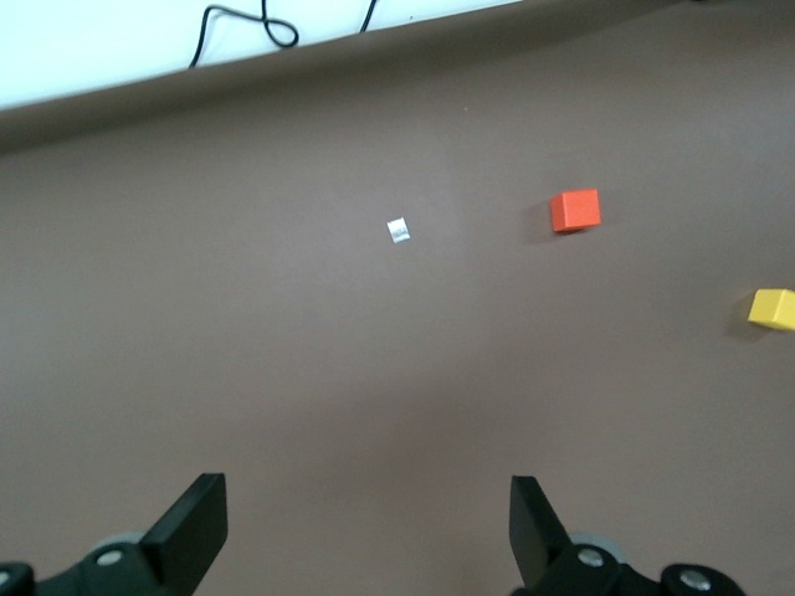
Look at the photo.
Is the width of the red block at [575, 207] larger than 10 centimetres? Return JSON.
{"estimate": false}
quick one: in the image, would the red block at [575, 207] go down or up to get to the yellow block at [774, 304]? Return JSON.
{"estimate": "down"}
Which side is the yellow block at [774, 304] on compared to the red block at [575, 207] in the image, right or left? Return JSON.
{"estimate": "right"}
